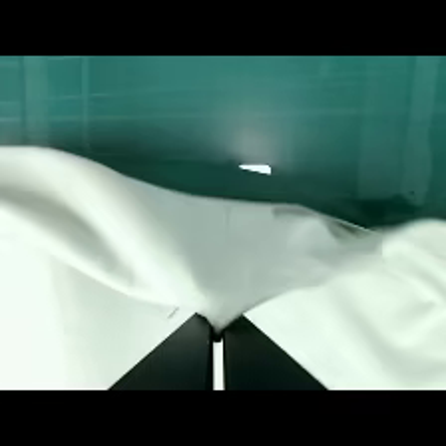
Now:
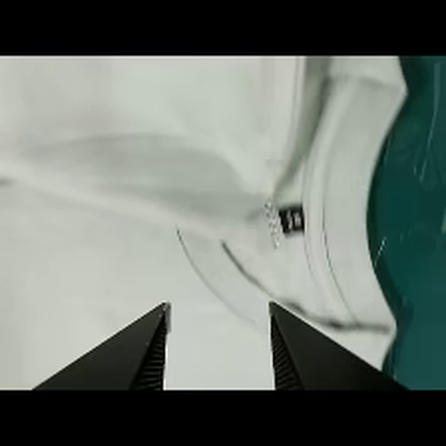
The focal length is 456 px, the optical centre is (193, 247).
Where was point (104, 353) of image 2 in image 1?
on the gripper
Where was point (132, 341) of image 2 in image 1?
on the gripper
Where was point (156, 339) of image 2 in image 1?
on the gripper
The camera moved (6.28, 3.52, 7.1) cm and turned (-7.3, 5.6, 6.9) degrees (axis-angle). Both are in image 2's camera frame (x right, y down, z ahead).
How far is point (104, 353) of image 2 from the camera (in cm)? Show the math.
Match in image 1: it moves with the camera, so can't triangulate
Depth ≈ 12.4 cm
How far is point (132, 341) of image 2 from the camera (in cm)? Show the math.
Match in image 1: it moves with the camera, so can't triangulate
Depth ≈ 13.2 cm
